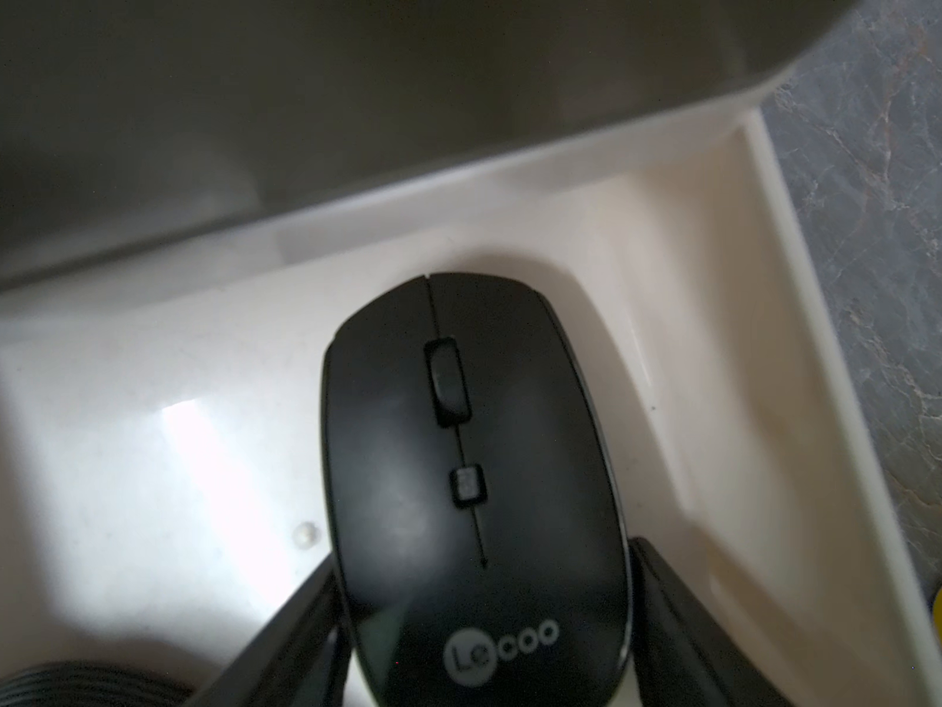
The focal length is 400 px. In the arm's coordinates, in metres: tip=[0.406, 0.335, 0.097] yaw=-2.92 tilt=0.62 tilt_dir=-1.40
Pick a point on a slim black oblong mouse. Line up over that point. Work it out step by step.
Slim black oblong mouse: pixel (471, 490)
Where the gripper would land: (484, 569)
Error right in the picture ~ -0.003 m
Error up in the picture ~ 0.021 m
Picture right, in the arm's axes = (cos(yaw), sin(yaw)) = (cos(-2.92), sin(-2.92)) = (-0.976, -0.220)
Picture up, in the arm's axes = (-sin(yaw), cos(yaw)) = (0.220, -0.976)
Move = error right * picture right + error up * picture up = -0.003 * (-0.976, -0.220) + 0.021 * (0.220, -0.976) = (0.008, -0.020) m
Goal = tip + move = (0.406, 0.335) + (0.008, -0.020) = (0.414, 0.315) m
Length of the move = sqrt(0.008**2 + (-0.020)**2) = 0.022 m
Lined up to begin with (within 0.02 m)? 0.022 >= 0.02, so no
